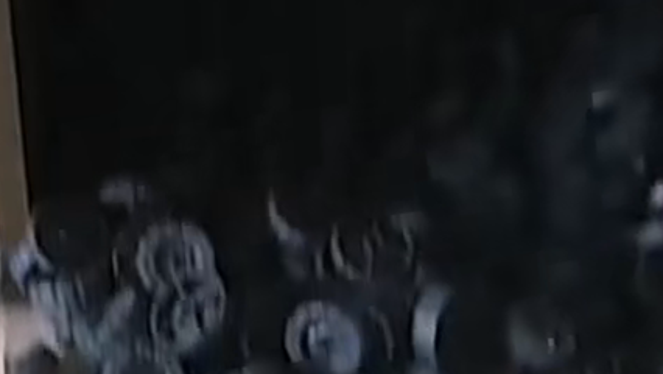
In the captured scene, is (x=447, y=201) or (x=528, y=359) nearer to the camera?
(x=528, y=359)

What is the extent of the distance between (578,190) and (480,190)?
0.174 feet

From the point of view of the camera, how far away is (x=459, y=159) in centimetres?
65.8

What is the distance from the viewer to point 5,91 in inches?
19.74

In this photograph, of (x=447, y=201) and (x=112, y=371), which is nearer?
(x=112, y=371)

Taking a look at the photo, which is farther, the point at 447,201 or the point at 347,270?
the point at 447,201

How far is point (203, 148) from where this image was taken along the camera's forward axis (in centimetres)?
63.0

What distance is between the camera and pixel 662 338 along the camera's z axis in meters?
0.597

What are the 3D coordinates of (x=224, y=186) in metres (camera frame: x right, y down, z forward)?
(-0.058, 0.000, 0.614)

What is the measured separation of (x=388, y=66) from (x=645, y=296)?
0.648 ft

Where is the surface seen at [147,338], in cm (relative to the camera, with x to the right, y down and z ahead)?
(-8.6, 7.1, 52.1)

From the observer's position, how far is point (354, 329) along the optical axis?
52.6 cm

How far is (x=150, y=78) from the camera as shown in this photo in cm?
65.0

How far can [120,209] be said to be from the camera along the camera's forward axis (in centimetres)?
56.7

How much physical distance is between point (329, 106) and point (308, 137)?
2.7cm

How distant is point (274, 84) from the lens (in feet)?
2.183

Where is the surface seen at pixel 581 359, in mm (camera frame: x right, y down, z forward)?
(123, 85, 568)

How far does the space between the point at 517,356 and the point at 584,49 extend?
0.696 feet

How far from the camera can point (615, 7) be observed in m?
0.684

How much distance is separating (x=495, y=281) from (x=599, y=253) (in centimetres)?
7.4

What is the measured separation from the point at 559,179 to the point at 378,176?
0.328 ft
